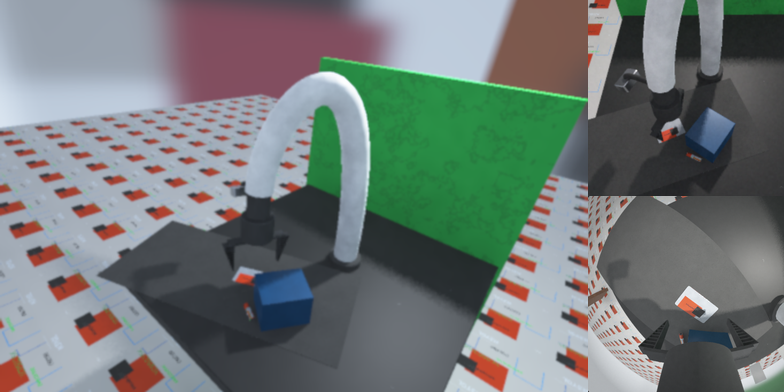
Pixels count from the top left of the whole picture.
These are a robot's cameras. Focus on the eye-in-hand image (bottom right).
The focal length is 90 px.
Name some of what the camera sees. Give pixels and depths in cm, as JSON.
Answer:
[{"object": "battery", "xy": [681, 338], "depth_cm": 22.9}, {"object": "card", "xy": [696, 305], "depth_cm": 19.9}]

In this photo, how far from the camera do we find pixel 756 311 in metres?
0.19

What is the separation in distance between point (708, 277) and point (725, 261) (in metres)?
0.05

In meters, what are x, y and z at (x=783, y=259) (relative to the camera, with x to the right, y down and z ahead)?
(0.254, -0.096, 0.125)

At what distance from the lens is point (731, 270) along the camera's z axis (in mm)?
164

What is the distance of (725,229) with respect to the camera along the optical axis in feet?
0.45

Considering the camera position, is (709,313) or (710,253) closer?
(710,253)

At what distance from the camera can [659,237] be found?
0.16 metres

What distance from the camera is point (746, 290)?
17.3 cm

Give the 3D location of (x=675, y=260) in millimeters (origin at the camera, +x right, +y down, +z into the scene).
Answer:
(-23, -66, 174)

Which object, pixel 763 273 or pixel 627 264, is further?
pixel 627 264

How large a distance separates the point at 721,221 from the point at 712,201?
0.188ft

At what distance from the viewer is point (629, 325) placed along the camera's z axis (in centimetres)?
139.1

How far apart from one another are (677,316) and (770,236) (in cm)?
30.8

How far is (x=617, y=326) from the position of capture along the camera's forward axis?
4.910 feet

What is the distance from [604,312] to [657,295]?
87.21 inches

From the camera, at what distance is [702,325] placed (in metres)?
0.22
